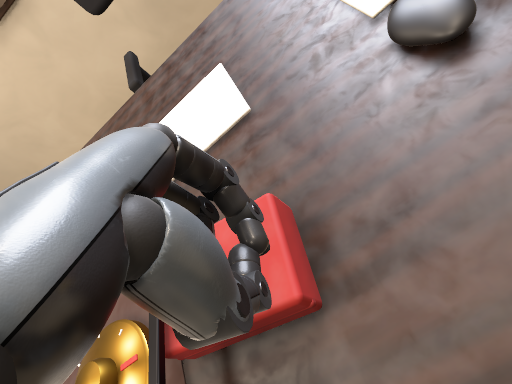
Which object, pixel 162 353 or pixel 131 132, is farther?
pixel 162 353

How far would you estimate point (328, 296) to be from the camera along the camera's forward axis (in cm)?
35.1

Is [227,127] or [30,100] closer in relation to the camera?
[227,127]

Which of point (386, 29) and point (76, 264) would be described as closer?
point (76, 264)

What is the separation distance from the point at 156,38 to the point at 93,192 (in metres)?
2.826

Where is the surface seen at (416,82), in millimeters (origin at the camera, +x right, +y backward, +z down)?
(204, -398, -139)

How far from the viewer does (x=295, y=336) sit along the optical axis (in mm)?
354

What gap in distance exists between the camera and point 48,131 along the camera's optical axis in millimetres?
2719

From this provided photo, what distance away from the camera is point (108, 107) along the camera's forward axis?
9.036 ft

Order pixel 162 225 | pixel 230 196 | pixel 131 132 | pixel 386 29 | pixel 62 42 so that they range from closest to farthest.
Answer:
pixel 162 225
pixel 131 132
pixel 230 196
pixel 386 29
pixel 62 42

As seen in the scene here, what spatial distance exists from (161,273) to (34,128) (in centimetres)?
322.3

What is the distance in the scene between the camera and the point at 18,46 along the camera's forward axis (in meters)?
2.235

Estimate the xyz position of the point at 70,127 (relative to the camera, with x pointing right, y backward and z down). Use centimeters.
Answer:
(-163.1, -276.0, -56.7)

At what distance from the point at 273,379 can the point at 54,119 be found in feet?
9.871

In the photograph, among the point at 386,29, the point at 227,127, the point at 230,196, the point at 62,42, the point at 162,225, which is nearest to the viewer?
the point at 162,225

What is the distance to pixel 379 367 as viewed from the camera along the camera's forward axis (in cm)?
29.6

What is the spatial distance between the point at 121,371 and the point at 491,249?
18.98 inches

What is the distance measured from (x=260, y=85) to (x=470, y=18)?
326 mm

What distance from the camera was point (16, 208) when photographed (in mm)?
64

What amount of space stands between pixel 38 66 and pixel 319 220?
9.142 ft

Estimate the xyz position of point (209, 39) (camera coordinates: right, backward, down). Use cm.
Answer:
(-11.6, -78.4, -38.1)

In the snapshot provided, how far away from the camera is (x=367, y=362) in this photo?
0.303m

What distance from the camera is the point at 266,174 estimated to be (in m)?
0.482
